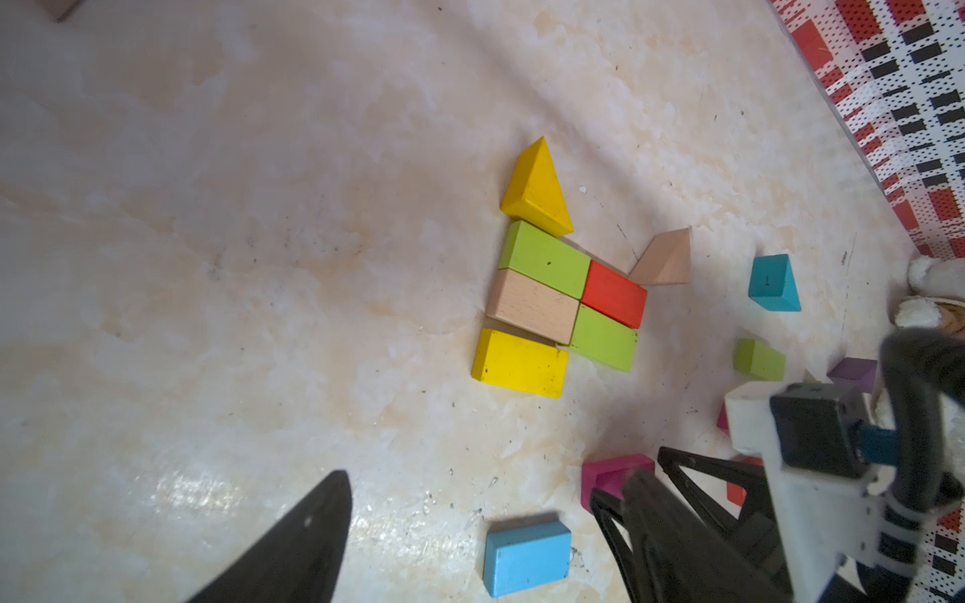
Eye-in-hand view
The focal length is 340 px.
if the gripper shifts left, is it moving away from the yellow wedge near [538, 188]? Return a boolean. True
If the tan wedge near [666, 259] had to go to where the yellow wedge near [538, 188] is, what would the move be in the camera's left/right, up/down and forward/back directions? (in inches) Positive means left and up and forward. 4.0, 1.3, -2.1
